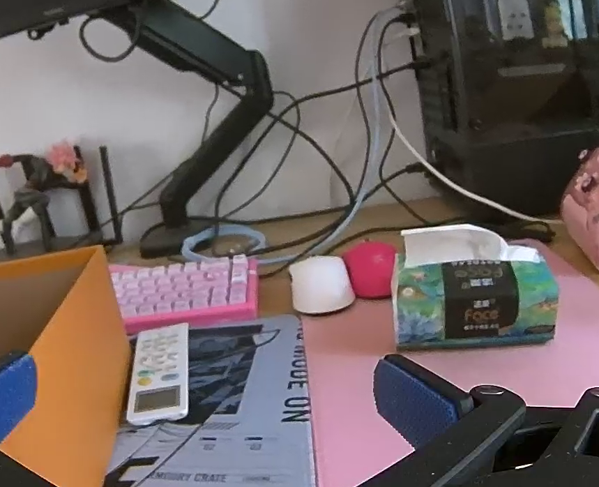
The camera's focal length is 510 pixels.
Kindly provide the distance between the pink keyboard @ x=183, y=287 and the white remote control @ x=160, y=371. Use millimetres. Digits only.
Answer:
162
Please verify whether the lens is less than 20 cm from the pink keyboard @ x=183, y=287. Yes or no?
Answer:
no
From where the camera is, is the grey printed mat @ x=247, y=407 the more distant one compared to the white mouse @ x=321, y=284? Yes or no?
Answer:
no
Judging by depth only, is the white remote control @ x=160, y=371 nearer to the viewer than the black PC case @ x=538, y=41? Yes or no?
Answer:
yes
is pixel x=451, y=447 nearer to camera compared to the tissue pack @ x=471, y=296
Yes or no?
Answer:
yes
